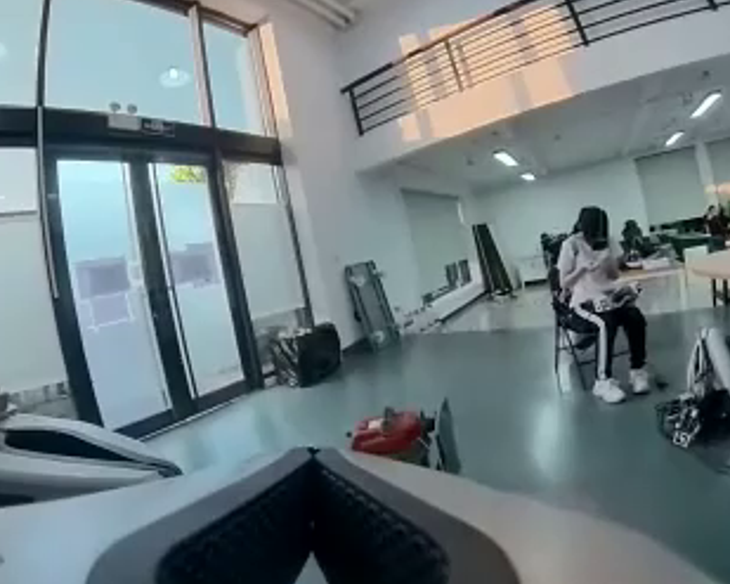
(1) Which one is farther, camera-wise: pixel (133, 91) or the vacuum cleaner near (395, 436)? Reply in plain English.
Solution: Pixel (133, 91) is further.
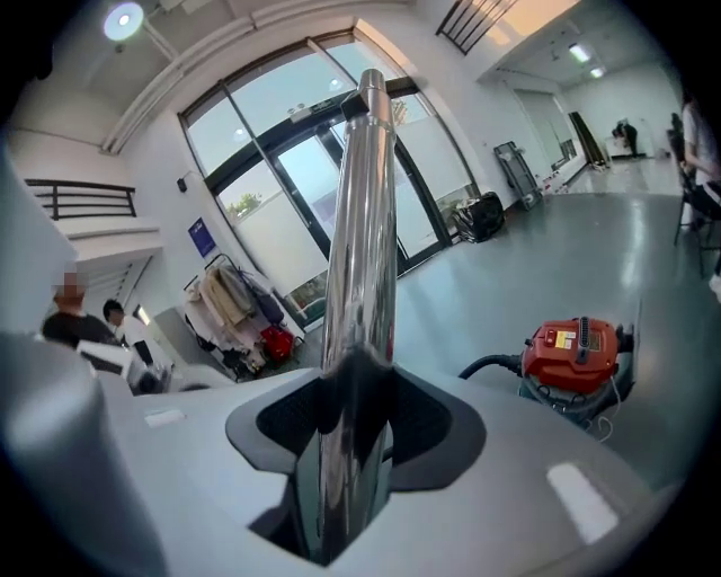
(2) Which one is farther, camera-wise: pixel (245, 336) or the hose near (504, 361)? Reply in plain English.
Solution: Pixel (245, 336) is further.
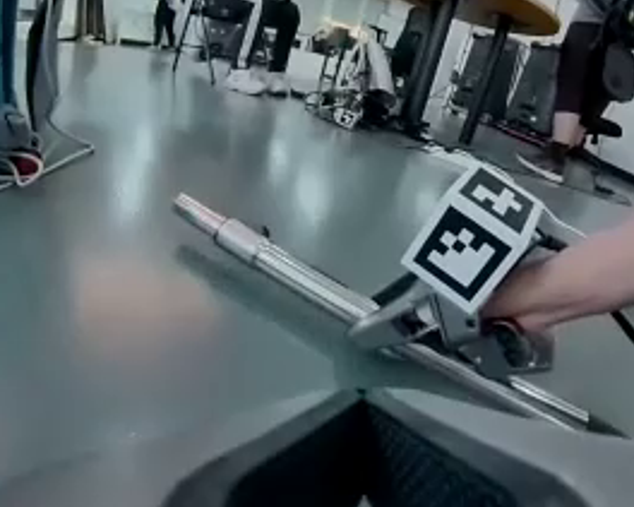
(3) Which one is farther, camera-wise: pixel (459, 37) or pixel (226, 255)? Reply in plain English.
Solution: Pixel (459, 37) is further.
